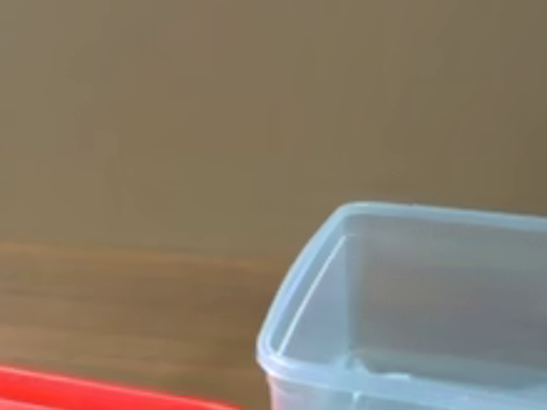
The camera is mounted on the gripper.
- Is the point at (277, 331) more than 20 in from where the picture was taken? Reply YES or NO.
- NO
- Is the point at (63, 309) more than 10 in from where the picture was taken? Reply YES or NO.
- YES
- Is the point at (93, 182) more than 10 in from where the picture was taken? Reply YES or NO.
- YES
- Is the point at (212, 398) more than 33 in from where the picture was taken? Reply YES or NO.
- NO
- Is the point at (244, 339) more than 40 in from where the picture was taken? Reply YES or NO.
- NO
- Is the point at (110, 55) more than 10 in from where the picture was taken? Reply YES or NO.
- YES
